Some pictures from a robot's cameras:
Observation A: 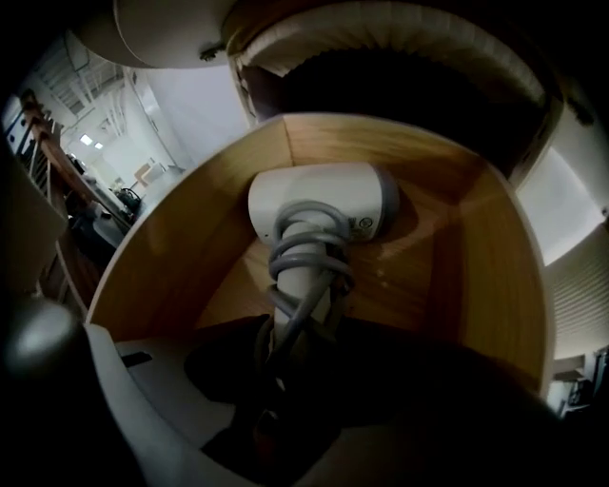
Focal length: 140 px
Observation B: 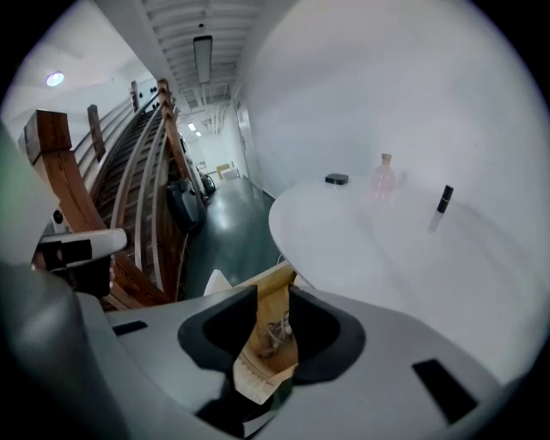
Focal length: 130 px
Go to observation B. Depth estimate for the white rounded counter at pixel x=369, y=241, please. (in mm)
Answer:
The white rounded counter at pixel x=369, y=241 sits about 187 mm away.
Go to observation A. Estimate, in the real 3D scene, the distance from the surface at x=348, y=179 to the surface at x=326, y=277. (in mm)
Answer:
Just about 70 mm.
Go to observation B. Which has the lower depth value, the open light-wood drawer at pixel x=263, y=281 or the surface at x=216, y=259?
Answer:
The open light-wood drawer at pixel x=263, y=281 is nearer.
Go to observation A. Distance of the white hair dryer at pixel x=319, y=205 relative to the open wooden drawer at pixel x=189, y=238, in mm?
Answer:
Best guess: 103 mm.
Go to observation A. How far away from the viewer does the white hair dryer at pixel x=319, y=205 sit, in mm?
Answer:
Depth: 108 mm.
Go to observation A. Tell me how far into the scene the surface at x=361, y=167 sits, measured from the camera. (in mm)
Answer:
96 mm from the camera.
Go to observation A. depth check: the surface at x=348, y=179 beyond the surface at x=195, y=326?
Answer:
no
